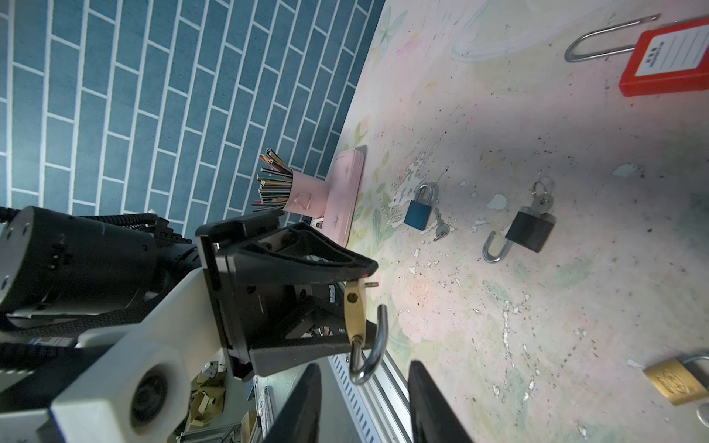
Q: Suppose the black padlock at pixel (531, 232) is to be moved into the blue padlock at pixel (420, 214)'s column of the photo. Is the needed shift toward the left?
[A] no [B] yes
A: [B]
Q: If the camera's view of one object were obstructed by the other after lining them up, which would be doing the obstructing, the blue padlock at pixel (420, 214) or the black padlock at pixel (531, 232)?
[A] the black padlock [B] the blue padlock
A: [A]
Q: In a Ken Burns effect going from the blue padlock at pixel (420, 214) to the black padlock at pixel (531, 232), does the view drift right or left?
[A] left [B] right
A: [B]
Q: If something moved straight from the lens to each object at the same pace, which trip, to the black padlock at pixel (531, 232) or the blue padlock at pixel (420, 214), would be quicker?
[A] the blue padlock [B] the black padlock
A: [B]
